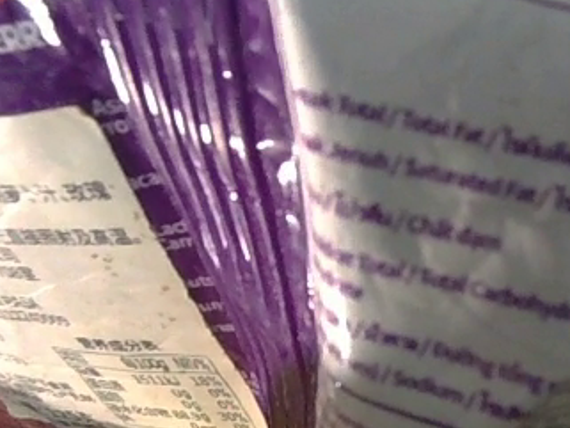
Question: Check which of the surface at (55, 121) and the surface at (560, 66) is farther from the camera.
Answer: surface at (55, 121)

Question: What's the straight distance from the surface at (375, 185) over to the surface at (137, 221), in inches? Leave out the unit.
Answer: 1

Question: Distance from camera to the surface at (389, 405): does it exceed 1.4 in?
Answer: Yes

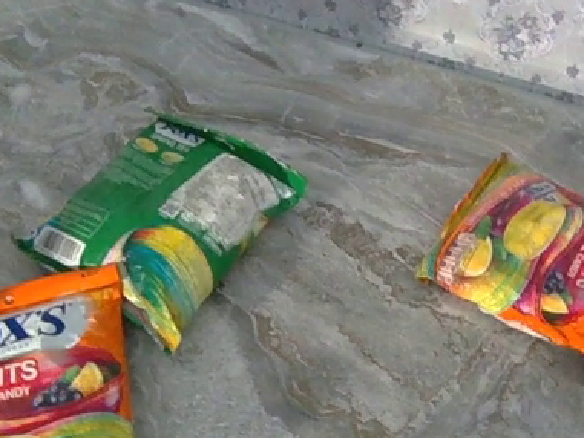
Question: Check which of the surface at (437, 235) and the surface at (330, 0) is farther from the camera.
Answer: surface at (330, 0)

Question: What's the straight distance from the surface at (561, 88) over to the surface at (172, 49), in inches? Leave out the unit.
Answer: 14

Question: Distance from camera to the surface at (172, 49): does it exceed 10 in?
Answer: Yes

